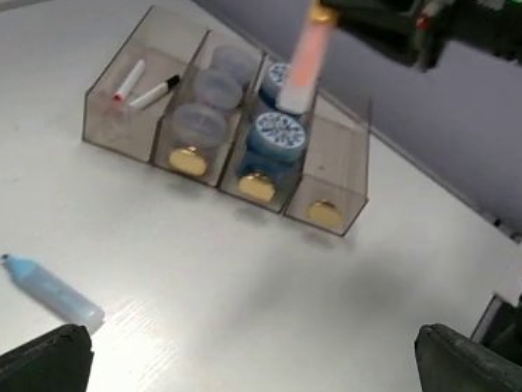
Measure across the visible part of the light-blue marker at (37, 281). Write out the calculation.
Physical span ~ 10.4 cm
Edges: (3, 258), (100, 326)
Apparent span = sqrt((100 - 3)**2 + (326 - 258)**2) = 118 px
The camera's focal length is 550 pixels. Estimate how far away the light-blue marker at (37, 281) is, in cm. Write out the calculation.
Distance from the camera = focal length * physical span / apparent span = 550 * 10.4 / 118 = 48.5 cm
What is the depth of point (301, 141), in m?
0.615
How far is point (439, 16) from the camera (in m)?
0.390
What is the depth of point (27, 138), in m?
0.577
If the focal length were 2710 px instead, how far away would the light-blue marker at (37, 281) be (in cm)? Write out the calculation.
Distance from the camera = focal length * physical span / apparent span = 2710 * 10.4 / 118 = 238.8 cm
